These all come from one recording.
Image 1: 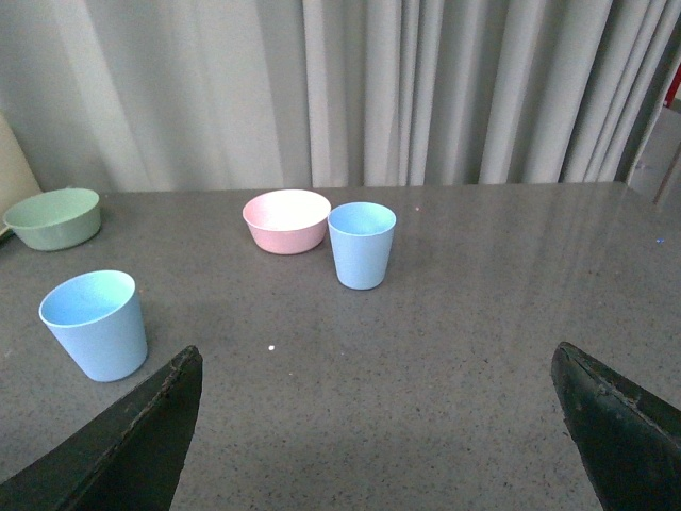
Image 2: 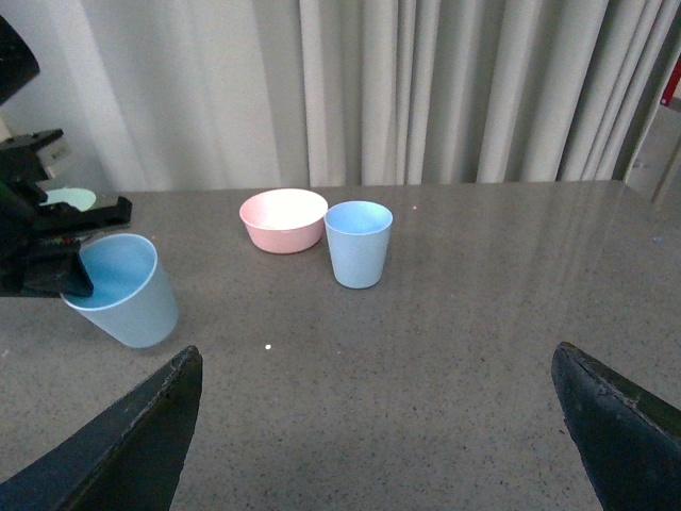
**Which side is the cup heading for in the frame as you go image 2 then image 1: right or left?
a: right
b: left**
b

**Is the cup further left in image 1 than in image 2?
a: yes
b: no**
a

